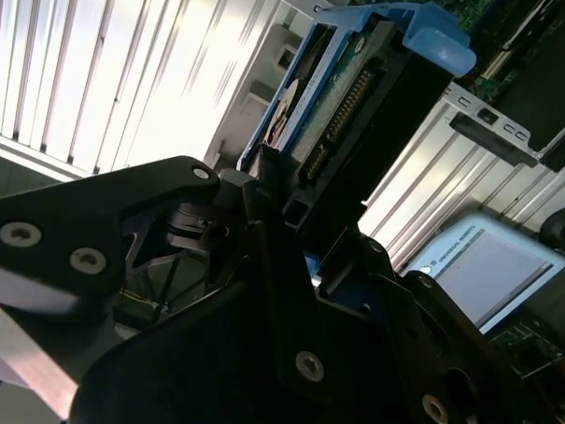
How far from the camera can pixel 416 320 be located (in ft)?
0.300

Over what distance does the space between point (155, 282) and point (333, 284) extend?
5.533ft

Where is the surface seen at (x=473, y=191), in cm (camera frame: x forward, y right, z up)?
(57.7, 29.7, 3.1)

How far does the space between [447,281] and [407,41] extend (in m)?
0.606

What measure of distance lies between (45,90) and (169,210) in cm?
51.4

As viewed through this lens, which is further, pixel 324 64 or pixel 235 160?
pixel 235 160

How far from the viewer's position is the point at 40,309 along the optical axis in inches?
2.48

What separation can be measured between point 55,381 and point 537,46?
22.16 inches

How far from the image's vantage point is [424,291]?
4.60 inches

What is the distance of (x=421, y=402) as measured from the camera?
0.229 ft

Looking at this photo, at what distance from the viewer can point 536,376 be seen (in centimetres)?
203.1

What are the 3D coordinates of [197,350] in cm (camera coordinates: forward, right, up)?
(6.5, -1.5, -2.4)

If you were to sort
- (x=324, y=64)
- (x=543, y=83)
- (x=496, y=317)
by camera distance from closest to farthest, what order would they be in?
(x=324, y=64)
(x=543, y=83)
(x=496, y=317)

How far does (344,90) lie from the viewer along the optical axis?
12.1 centimetres

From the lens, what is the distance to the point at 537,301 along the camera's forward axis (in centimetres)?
186.6

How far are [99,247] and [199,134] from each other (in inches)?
18.84

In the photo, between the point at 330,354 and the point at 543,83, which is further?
the point at 543,83

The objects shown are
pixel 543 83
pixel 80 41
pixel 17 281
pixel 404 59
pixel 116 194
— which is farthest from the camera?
pixel 80 41

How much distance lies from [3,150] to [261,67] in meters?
0.405

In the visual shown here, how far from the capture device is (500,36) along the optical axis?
38.6cm

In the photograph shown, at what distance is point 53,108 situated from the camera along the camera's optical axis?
0.507 m

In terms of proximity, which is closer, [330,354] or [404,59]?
[330,354]

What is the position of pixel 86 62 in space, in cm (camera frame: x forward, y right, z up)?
(47.2, -25.6, 19.6)
